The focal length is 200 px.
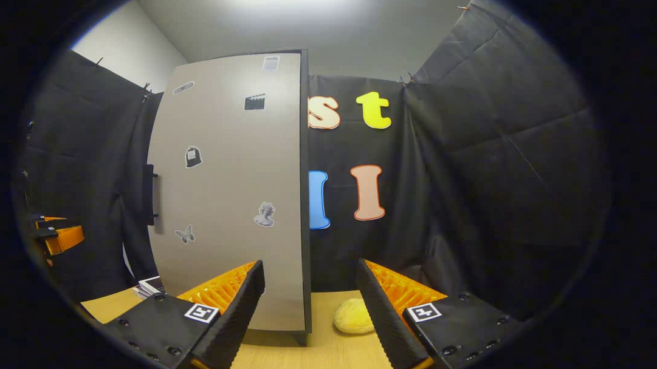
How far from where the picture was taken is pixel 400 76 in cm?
114.4

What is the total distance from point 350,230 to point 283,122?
0.704 m

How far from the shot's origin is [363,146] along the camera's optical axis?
0.976 meters

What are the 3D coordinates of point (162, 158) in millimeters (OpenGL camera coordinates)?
(-327, 58, -279)

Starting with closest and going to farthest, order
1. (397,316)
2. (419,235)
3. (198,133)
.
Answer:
(397,316) → (198,133) → (419,235)

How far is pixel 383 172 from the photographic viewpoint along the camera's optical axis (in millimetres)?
976

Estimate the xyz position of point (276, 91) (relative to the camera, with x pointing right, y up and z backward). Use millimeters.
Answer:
(-95, 200, -320)

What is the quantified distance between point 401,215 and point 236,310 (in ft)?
3.228

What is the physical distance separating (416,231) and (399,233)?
3.73 inches

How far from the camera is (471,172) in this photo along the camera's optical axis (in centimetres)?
59.9

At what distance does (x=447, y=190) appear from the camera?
785 mm

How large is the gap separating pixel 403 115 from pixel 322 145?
1.896 ft

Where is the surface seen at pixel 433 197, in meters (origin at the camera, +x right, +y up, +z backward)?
(0.546, -0.077, -0.902)

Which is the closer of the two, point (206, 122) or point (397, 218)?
point (206, 122)

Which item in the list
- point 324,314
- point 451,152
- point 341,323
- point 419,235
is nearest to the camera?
point 341,323

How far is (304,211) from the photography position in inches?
12.60

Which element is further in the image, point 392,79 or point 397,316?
point 392,79

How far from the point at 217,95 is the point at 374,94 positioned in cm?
100.0

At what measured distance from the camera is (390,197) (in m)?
0.965

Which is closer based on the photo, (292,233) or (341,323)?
(292,233)

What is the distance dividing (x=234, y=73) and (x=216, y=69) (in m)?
0.061

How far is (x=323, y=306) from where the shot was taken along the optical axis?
60.1 centimetres

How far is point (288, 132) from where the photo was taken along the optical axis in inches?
12.53
